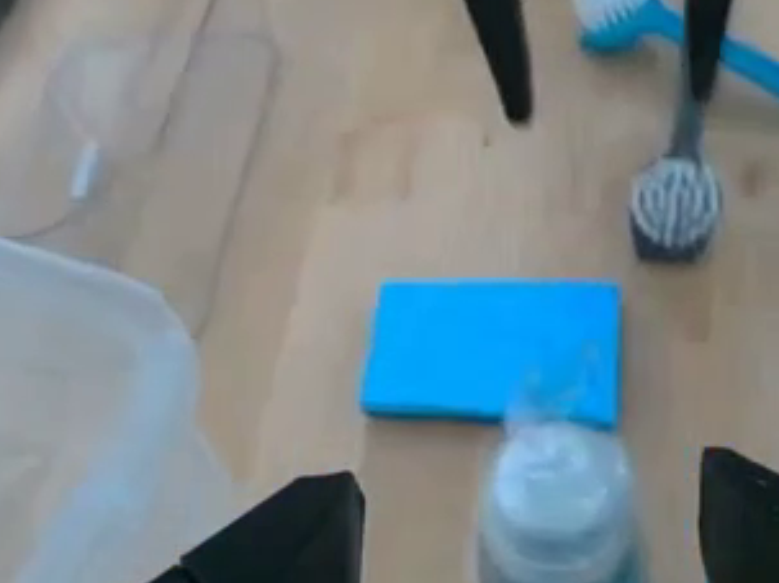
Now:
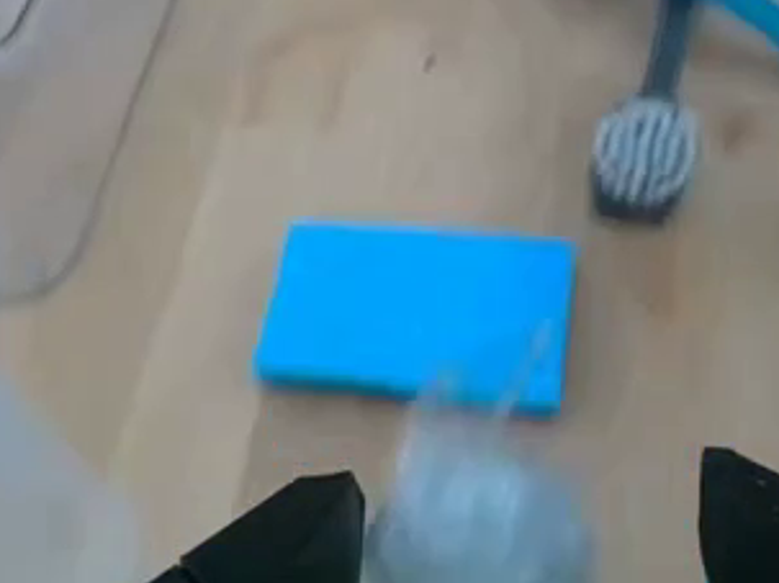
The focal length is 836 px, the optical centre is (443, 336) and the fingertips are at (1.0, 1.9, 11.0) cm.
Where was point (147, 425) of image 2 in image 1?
[276, 456]
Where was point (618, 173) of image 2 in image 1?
[653, 222]
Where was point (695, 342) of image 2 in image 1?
[730, 362]
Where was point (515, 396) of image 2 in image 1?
[579, 414]
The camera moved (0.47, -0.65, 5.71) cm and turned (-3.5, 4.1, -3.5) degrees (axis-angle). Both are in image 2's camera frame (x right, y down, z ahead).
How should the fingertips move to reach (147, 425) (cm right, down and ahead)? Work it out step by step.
Match in image 1: (276, 456)
Lens distortion: small
Without the rotation = (276, 456) rotated by (3.5, -4.1, 3.5) degrees = (209, 394)
Parallax in x = 209 − 147 = 62 px
Pixels from centre = 209 − 443 = -234 px
Depth = (focal length × move right − pixels from centre × move ahead) ÷ parallax = (836 × 0.47 − (-234) × 5.71) ÷ 62 = (392.92 − (-1336.14)) ÷ 62 = 1729.06 ÷ 62 = 27.9 cm
Right of the camera = (x − centre x) × depth ÷ focal length = (147 − 443) × 27.9 ÷ 836 = -9.9 cm
Down from the camera = (y − centre y) × depth ÷ focal length = (425 − 336) × 27.9 ÷ 836 = 3.0 cm
From the fingertips = (right, down, depth) − fingertips = (-9.9, 3.0, 27.9) − (1.0, 1.9, 11.0) = (-10.9, 1.1, 16.9) cm
Between the fingers? no
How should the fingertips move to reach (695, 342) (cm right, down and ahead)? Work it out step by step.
Match in image 1: (730, 362)
Lens distortion: small
Without the rotation = (730, 362) rotated by (3.5, -4.1, 3.5) degrees = (664, 326)
Parallax in x = 664 − 695 = -31 px
Pixels from centre = 664 − 443 = 221 px
Depth = (focal length × move right − pixels from centre × move ahead) ÷ parallax = (836 × 0.47 − 221 × 5.71) ÷ (-31) = (392.92 − 1261.91) ÷ (-31) = -868.99 ÷ (-31) = 28.0 cm
Right of the camera = (x − centre x) × depth ÷ focal length = (695 − 443) × 28.0 ÷ 836 = 8.4 cm
Down from the camera = (y − centre y) × depth ÷ focal length = (342 − 336) × 28.0 ÷ 836 = 0.2 cm
From the fingertips = (right, down, depth) − fingertips = (8.4, 0.2, 28.0) − (1.0, 1.9, 11.0) = (7.4, -1.7, 17.0) cm
Between the fingers? no
